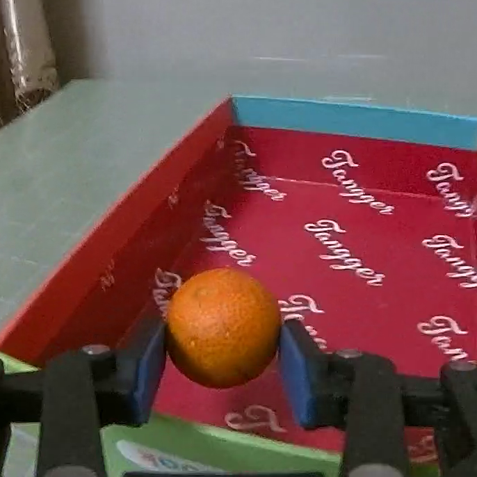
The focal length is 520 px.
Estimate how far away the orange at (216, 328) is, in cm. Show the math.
Physical span ~ 2.9 cm
Opposite edges: (168, 328), (279, 328)
Span in pixels = 279 - 168 = 111 px
Depth = focal length * physical span / span in pixels = 520 * 2.9 / 111 = 13.6 cm
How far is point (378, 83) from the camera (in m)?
0.529
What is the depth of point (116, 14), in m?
0.604
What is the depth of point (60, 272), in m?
0.183
